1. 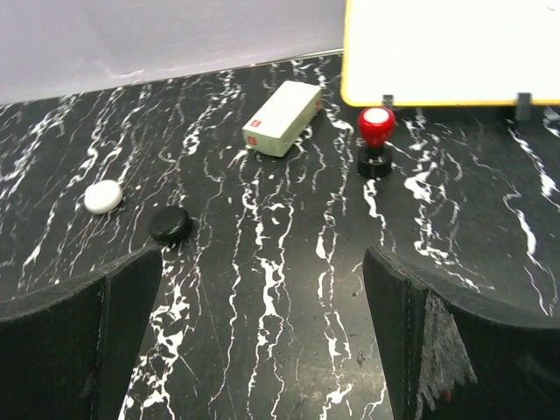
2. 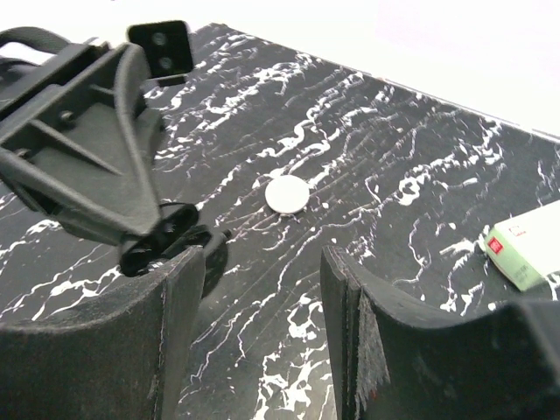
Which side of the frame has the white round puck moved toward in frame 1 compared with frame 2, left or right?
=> Left
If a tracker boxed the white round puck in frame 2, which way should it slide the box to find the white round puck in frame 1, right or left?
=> Left
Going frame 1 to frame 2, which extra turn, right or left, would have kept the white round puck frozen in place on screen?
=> Right
